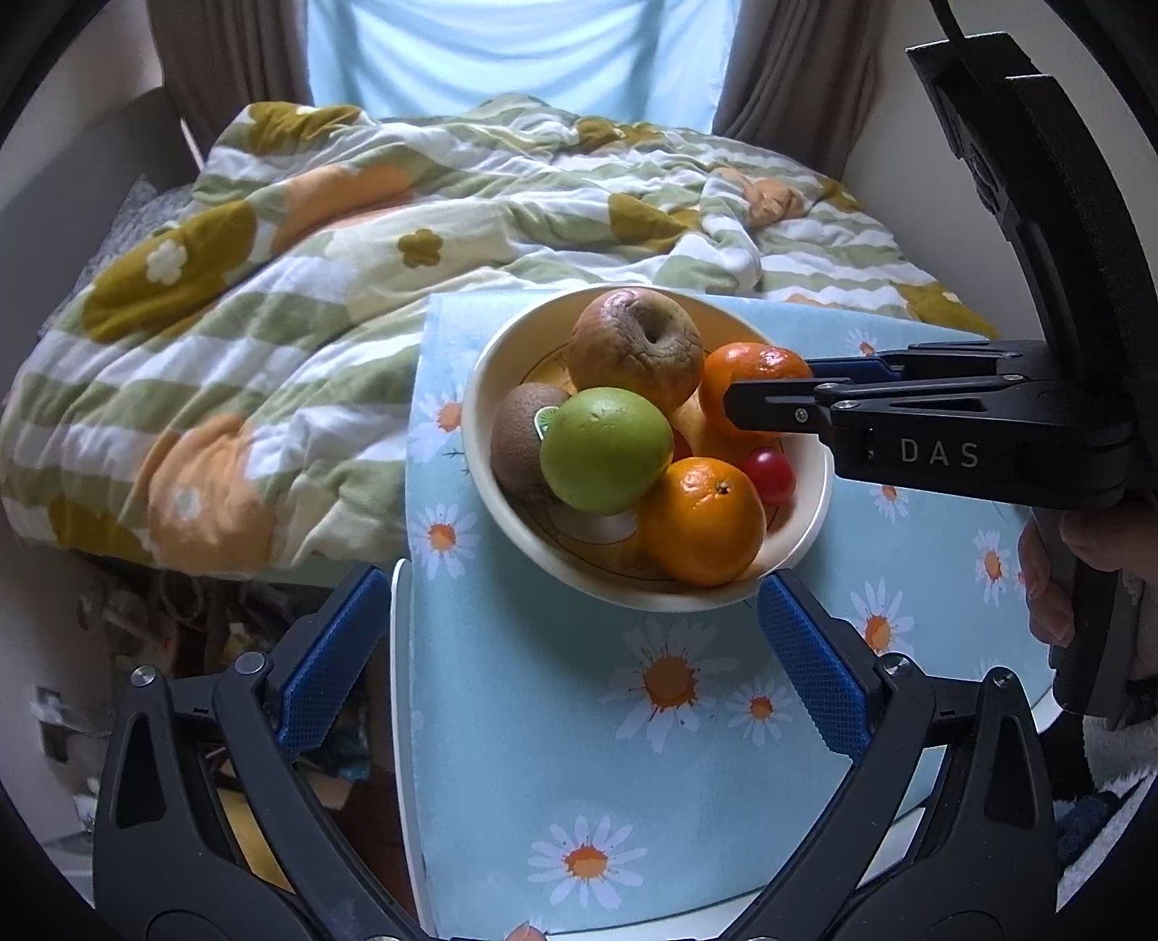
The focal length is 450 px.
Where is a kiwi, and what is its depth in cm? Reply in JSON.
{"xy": [516, 442], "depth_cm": 19.8}
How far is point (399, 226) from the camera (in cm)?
56.4
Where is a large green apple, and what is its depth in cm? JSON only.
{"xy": [609, 442], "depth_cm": 15.8}
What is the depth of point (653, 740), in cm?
16.9
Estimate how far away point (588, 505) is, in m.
0.168
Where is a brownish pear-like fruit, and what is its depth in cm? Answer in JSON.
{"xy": [633, 341], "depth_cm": 20.3}
